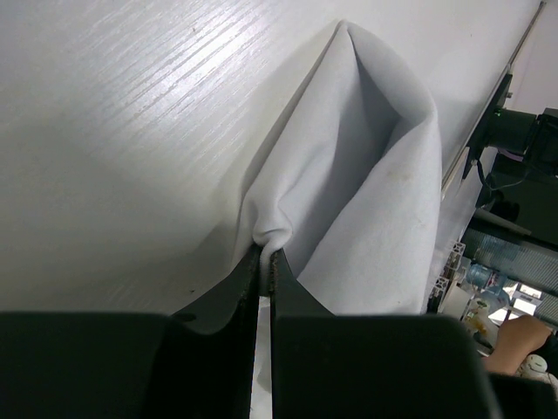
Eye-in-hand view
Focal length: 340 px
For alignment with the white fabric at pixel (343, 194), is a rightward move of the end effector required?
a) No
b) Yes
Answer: b
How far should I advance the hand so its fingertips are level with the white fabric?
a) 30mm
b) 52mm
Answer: b
